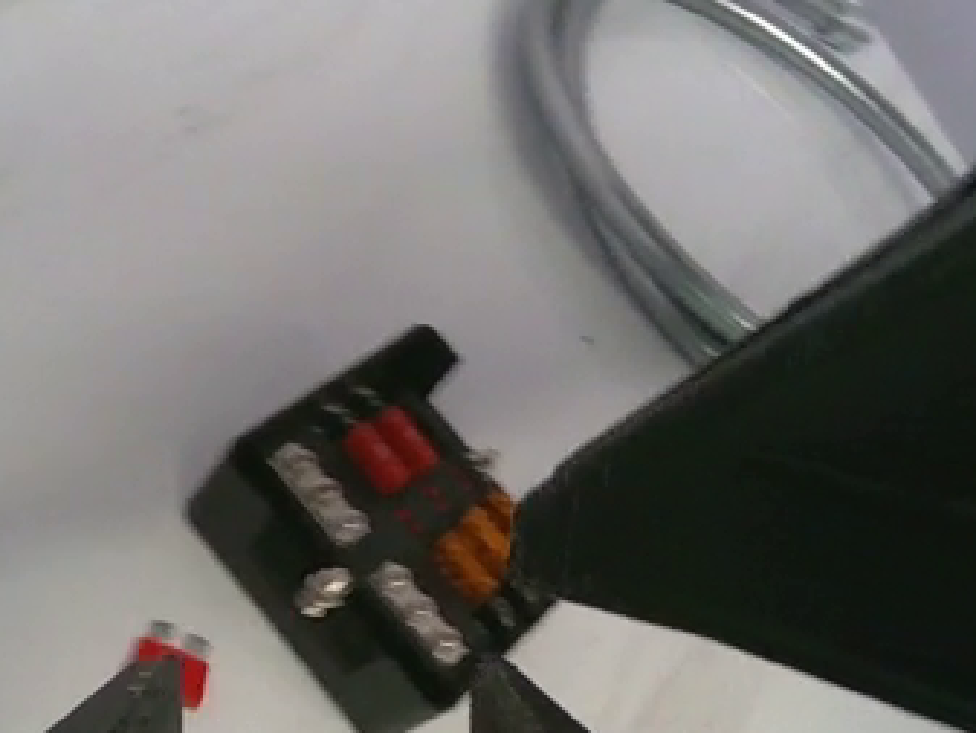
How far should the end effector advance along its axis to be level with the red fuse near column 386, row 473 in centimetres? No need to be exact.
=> 12 cm
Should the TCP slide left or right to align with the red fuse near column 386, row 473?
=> right
